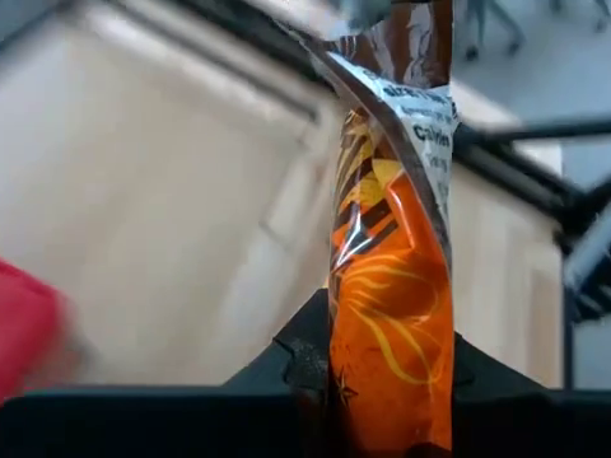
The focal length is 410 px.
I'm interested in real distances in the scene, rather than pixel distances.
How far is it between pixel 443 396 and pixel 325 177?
0.457m

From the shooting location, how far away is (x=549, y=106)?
225.5 cm

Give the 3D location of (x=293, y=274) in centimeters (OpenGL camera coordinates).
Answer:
(-1.3, -4.7, -43.3)

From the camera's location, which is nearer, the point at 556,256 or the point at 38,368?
the point at 38,368

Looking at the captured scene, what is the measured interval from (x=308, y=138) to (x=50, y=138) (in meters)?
0.283

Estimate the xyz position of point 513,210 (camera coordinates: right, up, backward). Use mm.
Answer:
(312, 28, -610)

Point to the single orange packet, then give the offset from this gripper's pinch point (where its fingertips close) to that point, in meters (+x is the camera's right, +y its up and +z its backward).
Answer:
[392,255], offset (0.002, 0.016, 0.042)

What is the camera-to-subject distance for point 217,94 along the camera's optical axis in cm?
50.4

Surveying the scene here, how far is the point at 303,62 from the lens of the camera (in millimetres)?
570

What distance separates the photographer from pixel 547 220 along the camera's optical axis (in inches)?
24.94

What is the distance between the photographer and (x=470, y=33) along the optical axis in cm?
229.5

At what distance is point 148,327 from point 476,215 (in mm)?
447

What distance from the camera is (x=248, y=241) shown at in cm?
43.3

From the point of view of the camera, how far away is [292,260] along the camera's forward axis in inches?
17.32

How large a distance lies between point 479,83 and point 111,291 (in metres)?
2.203

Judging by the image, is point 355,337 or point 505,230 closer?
point 355,337

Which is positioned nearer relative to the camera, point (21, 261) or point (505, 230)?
point (21, 261)

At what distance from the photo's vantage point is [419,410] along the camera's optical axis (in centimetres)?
5.9
